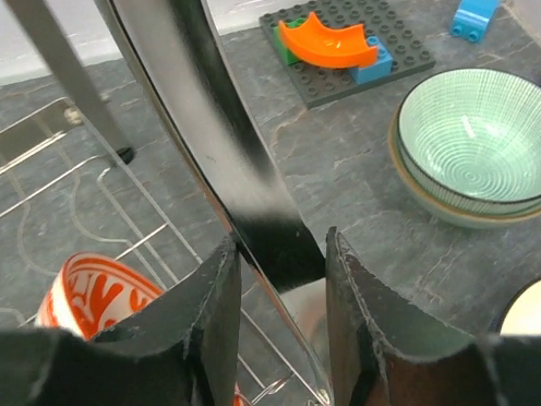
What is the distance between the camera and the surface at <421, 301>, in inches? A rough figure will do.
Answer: 12in
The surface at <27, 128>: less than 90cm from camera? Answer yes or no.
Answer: Yes
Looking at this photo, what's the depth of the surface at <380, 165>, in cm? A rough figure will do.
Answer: 38cm
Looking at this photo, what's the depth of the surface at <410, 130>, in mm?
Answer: 313mm
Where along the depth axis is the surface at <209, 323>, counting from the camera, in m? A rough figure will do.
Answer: 0.08m
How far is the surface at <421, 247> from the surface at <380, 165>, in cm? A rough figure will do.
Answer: 8cm
